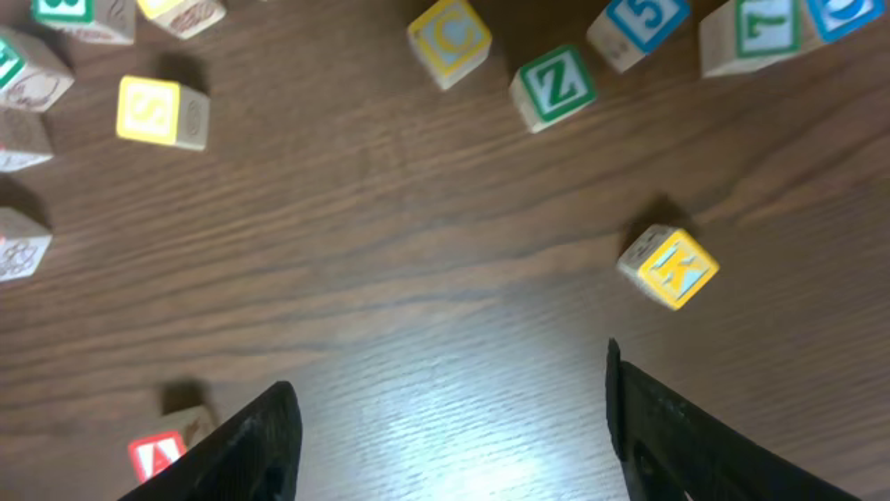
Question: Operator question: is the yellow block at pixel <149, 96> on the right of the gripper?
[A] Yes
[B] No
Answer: B

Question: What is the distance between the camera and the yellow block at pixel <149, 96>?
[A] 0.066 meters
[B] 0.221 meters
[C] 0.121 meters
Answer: B

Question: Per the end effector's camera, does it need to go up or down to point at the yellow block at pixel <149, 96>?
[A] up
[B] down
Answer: A

